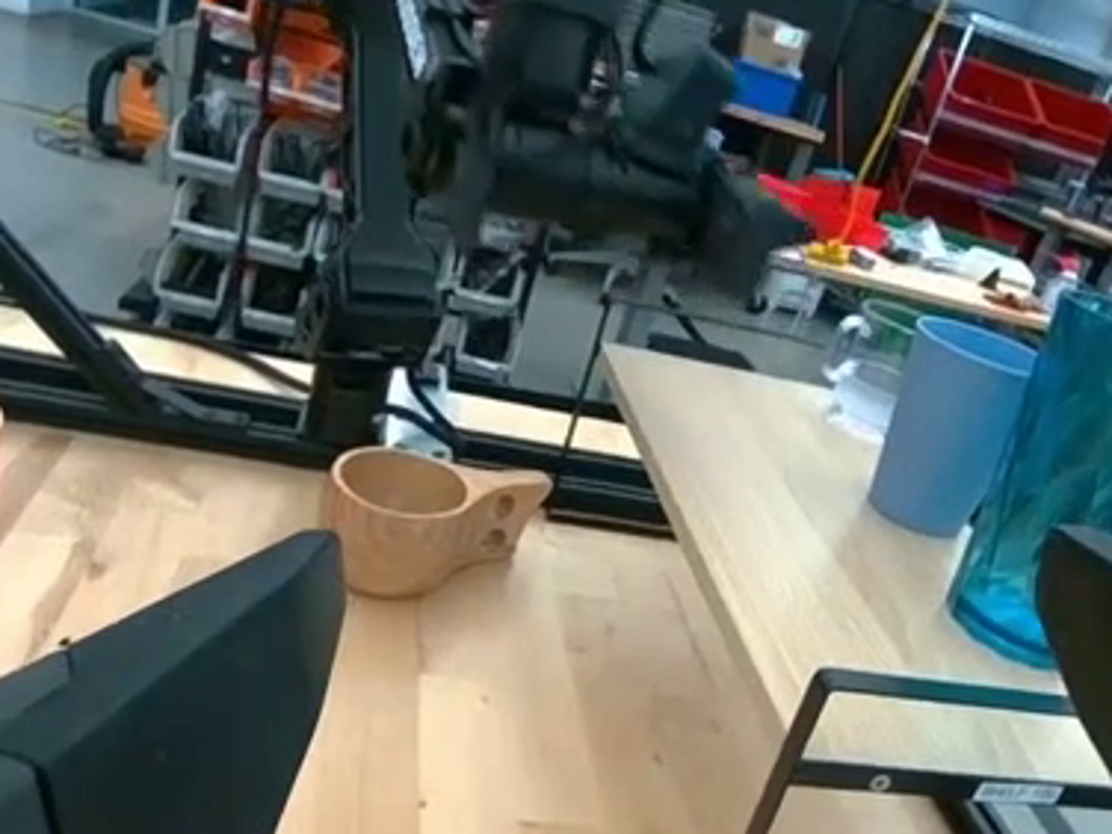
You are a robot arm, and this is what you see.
For a 0.15m opening, is the tan wood-grained cup @ (424, 516) narrow enough?
=> Yes.
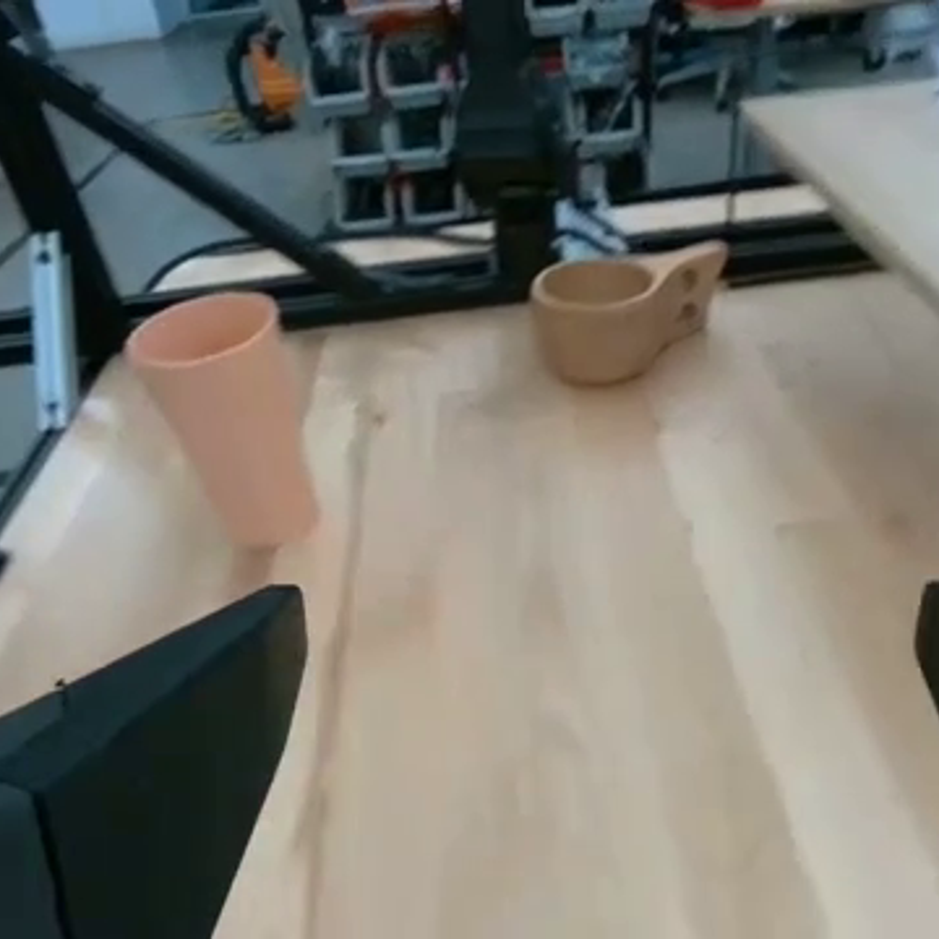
For a 0.06m opening, is the tan mug @ (619, 309) narrow enough?
=> No.
